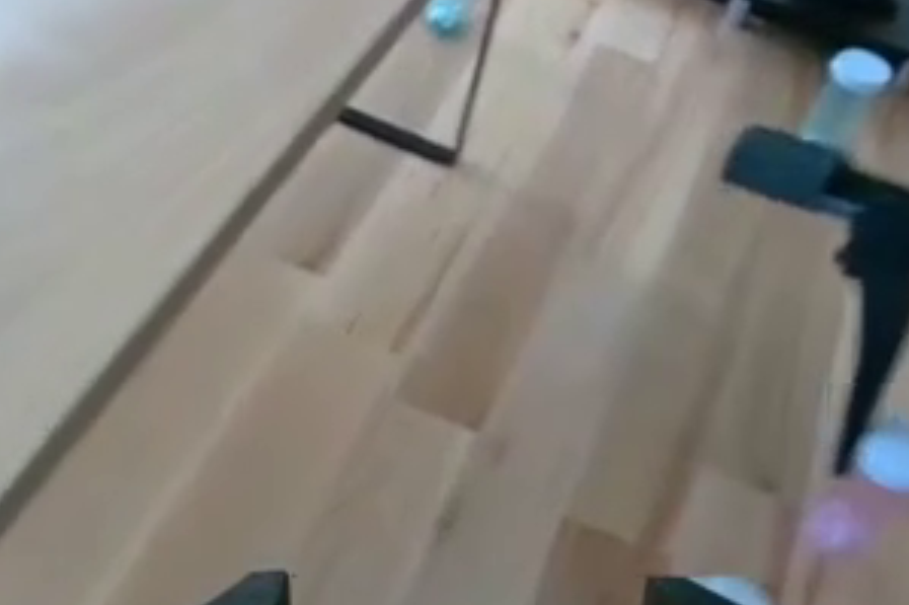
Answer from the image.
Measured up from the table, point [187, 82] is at zero inches.
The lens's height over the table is seven inches.
